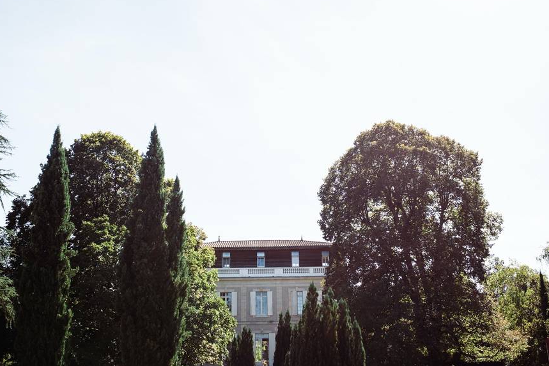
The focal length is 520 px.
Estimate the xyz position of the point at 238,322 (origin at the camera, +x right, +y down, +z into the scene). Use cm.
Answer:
(-281, 1101, 4069)

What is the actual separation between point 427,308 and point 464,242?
3.73m

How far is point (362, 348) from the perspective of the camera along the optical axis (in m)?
14.2

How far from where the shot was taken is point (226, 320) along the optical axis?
2706cm

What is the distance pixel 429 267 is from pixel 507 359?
1285 cm

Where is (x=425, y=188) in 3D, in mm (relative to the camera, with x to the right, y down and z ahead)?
(7356, 281, 25249)

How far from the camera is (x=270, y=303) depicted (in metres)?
41.0

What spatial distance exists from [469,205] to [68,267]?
60.3ft

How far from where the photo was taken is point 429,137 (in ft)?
86.7

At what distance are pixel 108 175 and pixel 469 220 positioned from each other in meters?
18.1

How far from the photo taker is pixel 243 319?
134 feet

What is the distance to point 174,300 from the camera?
18529 mm

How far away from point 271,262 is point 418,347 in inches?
788

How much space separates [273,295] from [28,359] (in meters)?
25.1

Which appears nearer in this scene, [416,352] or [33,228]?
[33,228]

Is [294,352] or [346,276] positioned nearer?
[294,352]

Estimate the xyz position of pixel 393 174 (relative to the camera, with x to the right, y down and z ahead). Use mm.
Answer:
(5902, -442, 25799)

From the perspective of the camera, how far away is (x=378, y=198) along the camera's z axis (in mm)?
26148

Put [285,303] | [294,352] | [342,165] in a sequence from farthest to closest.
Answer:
[285,303] → [342,165] → [294,352]

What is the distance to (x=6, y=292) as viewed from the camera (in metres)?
14.8

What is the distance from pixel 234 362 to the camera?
84.9ft

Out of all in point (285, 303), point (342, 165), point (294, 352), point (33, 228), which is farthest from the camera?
point (285, 303)

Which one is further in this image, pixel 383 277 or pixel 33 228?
pixel 383 277
